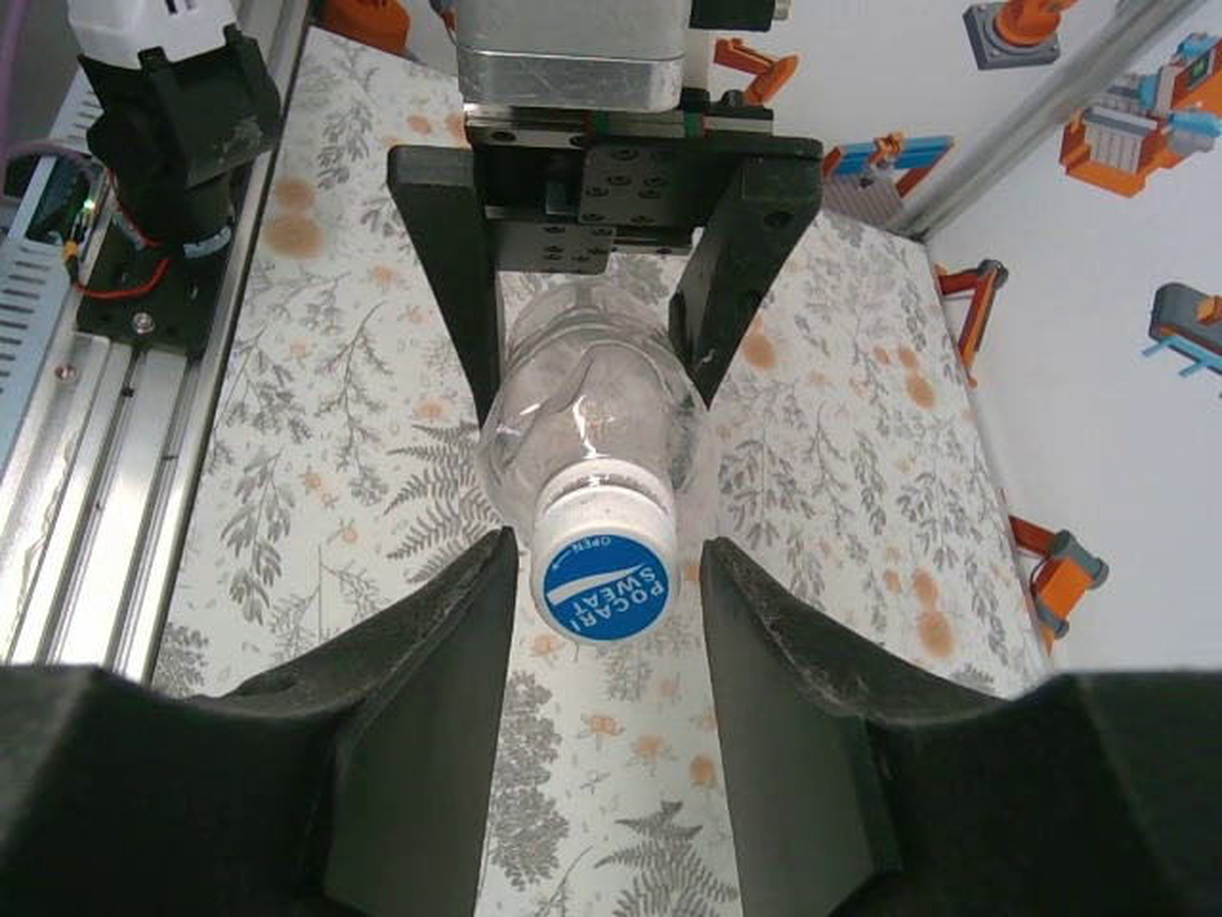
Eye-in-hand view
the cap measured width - 3 centimetres
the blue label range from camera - 15 centimetres
